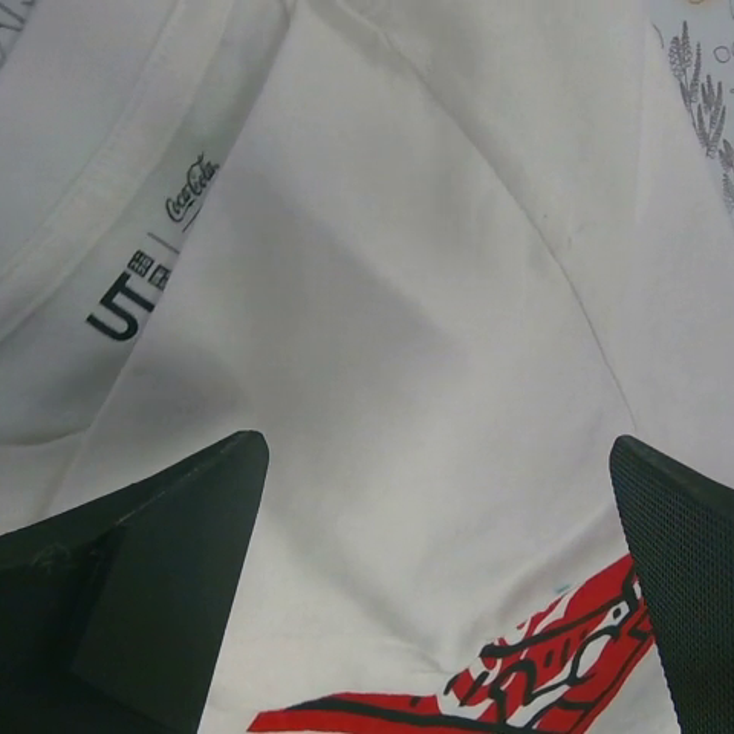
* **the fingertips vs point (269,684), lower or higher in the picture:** higher
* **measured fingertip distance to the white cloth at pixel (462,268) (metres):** 0.061
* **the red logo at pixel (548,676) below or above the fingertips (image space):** below
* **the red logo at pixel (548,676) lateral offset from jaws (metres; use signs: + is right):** 0.061
